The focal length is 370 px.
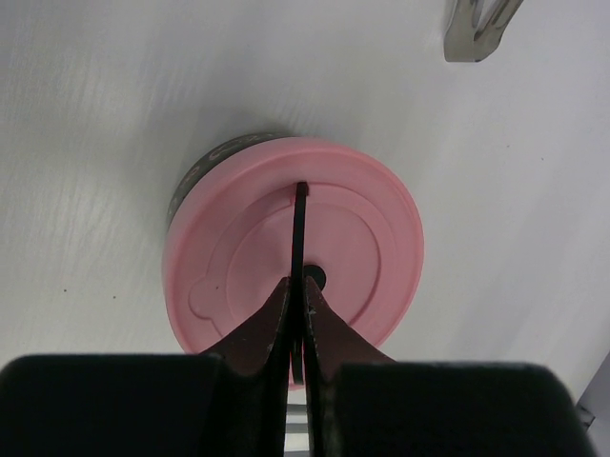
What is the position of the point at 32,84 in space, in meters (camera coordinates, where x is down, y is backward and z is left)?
(-0.067, -0.169, 0.124)

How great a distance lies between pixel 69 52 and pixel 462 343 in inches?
14.54

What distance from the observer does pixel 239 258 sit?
160 mm

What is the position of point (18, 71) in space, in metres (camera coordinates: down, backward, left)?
(-0.072, -0.166, 0.128)

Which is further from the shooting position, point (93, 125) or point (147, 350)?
point (147, 350)

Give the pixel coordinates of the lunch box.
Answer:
[203,168]

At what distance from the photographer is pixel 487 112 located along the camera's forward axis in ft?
0.884

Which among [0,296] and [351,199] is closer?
[351,199]

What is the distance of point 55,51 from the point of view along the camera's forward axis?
6.60 inches

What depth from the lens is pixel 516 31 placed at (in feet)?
0.836

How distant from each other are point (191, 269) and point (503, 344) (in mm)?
354

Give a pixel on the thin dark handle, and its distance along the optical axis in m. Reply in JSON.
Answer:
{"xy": [300, 214], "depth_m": 0.147}

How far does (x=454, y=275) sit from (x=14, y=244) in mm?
305

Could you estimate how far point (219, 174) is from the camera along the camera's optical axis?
151 mm

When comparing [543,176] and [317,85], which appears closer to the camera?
[317,85]

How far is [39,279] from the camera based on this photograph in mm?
198

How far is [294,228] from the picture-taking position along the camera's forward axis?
145 millimetres

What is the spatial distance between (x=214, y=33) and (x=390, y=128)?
0.121 meters

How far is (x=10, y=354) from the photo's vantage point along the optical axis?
206mm
